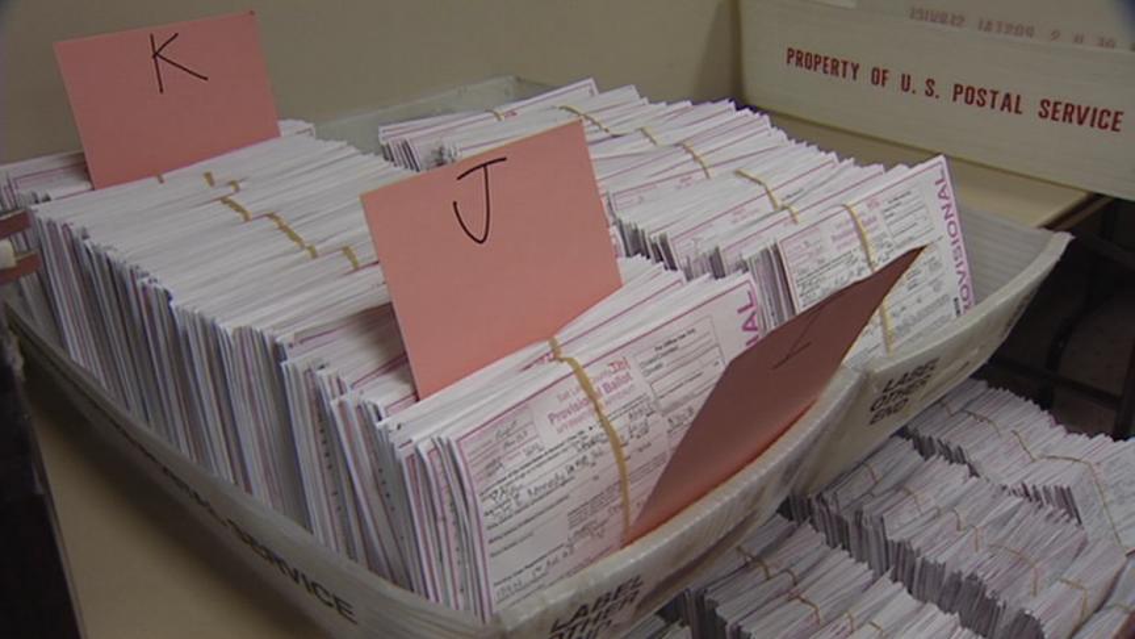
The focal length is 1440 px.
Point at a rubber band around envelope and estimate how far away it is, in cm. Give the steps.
Location: (606, 426)
Endpoints: (553, 337), (629, 529)
Apparent size = sqrt((629 - 553)^2 + (529 - 337)^2) = 206 px
Real size ≈ 13.0 cm
Distance = focal length * real size / apparent size = 1440 * 13.0 / 206 = 90.9 cm
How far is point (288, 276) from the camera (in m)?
0.996
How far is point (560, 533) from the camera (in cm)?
89.4
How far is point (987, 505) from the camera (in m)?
1.184
